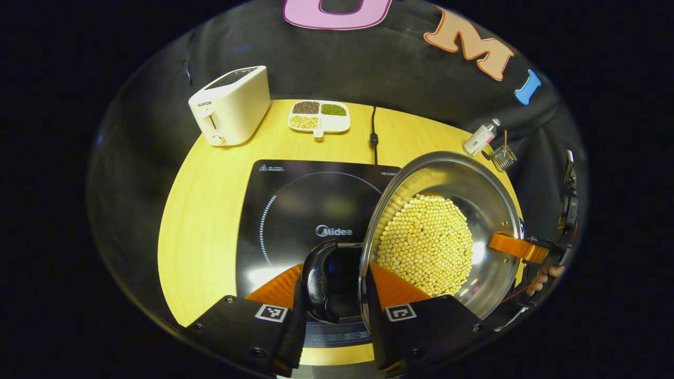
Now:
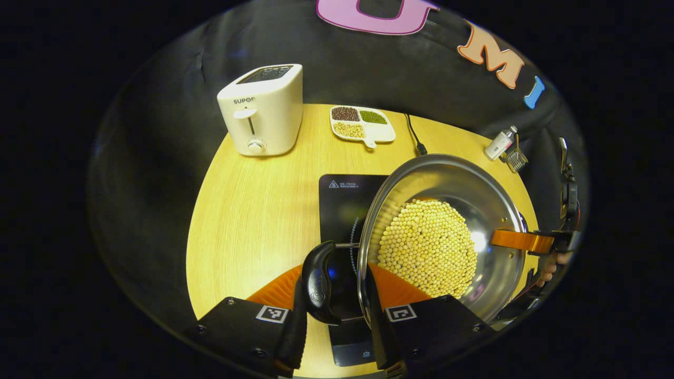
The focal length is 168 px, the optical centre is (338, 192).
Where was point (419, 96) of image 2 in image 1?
[387, 88]
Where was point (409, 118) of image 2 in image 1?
[376, 110]
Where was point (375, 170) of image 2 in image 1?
[319, 157]
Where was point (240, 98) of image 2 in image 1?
[202, 102]
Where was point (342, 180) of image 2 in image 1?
[274, 164]
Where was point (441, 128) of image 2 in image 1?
[413, 121]
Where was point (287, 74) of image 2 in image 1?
[242, 79]
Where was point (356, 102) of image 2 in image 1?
[321, 96]
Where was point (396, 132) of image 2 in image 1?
[352, 123]
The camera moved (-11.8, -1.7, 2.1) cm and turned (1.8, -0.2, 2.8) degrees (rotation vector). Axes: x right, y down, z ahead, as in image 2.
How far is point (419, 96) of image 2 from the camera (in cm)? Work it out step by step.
In image 1: (387, 88)
Lens distortion: too large to triangulate
Estimated depth: about 40.1 cm
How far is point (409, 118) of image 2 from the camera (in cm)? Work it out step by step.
In image 1: (376, 110)
Lens distortion: too large to triangulate
Estimated depth: about 45.4 cm
